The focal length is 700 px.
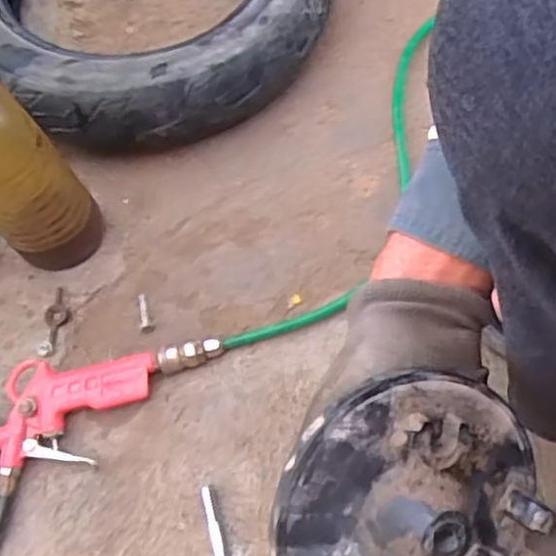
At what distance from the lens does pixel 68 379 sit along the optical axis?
1.803 feet

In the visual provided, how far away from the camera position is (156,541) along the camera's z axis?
0.523 m

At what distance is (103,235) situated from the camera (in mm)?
633

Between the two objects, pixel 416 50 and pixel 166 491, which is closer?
pixel 166 491

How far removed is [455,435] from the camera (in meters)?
0.301

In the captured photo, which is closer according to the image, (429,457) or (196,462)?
(429,457)

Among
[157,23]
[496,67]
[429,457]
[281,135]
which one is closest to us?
[496,67]

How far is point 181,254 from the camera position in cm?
62.3

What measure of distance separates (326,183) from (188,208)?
0.418 feet

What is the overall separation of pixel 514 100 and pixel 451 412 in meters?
0.169

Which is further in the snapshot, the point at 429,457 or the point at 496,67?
the point at 429,457

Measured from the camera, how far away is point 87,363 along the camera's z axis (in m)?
0.583

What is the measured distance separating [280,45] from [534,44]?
0.491 metres

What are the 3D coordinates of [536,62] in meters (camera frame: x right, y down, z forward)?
(0.064, -0.053, 0.169)

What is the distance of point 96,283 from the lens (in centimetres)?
61.6

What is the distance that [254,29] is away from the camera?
623 millimetres

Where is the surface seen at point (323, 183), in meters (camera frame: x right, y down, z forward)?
(0.042, -0.086, 0.639)

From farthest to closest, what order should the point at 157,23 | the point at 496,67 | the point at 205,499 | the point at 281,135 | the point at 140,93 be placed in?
the point at 157,23 → the point at 281,135 → the point at 140,93 → the point at 205,499 → the point at 496,67

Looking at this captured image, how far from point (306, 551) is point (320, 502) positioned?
0.022 metres

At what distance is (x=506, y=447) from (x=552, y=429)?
12.4 centimetres

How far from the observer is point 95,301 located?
1.996ft

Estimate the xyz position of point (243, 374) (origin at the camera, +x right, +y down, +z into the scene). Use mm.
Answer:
(-27, 77, 565)

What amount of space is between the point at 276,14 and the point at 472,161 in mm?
477
